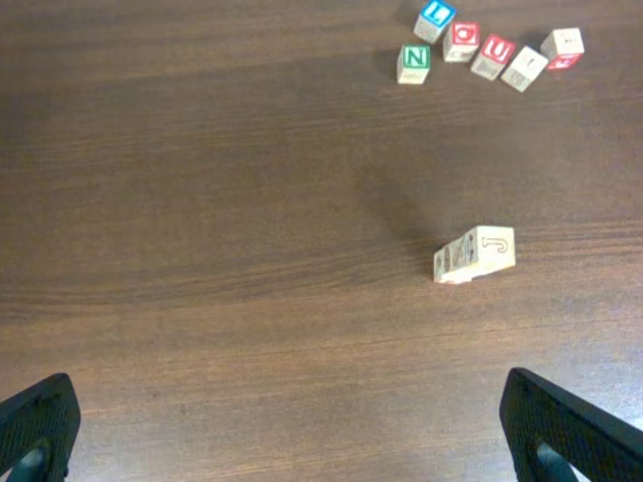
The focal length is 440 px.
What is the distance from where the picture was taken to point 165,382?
1.419 ft

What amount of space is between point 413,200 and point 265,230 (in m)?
0.166

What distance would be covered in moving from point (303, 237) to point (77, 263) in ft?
0.811

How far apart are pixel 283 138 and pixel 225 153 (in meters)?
0.068

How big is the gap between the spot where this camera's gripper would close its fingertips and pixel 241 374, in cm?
36.6

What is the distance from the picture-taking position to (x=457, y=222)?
484 mm

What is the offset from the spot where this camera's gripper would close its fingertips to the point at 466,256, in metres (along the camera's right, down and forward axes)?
(0.129, -0.021, 0.281)

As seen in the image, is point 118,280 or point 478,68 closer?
point 118,280

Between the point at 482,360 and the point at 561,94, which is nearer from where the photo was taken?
the point at 482,360

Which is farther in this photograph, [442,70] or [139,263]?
[442,70]

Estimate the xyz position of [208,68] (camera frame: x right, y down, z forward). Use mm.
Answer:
(-136, -207, 513)

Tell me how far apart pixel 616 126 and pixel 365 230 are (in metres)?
0.320

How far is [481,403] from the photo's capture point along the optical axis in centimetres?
44.5

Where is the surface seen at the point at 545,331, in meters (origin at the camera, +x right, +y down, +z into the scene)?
(0.232, 0.094, 0.464)

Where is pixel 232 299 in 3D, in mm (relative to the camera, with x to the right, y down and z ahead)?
(-94, 61, 454)

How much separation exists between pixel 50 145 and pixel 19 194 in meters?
0.066

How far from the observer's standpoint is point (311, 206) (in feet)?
1.575

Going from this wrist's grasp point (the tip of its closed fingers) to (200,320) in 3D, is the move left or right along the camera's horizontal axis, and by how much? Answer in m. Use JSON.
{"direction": "left", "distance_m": 0.120}

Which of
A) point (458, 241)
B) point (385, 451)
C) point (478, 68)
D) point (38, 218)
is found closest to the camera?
point (458, 241)

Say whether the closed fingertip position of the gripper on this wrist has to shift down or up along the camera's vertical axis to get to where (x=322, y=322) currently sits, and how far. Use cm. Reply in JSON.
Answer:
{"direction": "down", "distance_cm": 5.0}

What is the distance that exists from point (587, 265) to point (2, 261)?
633 mm

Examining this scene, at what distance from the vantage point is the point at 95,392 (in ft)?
1.399

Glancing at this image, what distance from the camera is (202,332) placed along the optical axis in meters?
0.445

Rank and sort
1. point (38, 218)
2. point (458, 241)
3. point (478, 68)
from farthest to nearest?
point (478, 68) → point (38, 218) → point (458, 241)

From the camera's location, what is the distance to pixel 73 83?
501 millimetres

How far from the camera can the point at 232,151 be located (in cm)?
49.1

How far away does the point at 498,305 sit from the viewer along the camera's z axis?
1.532 ft
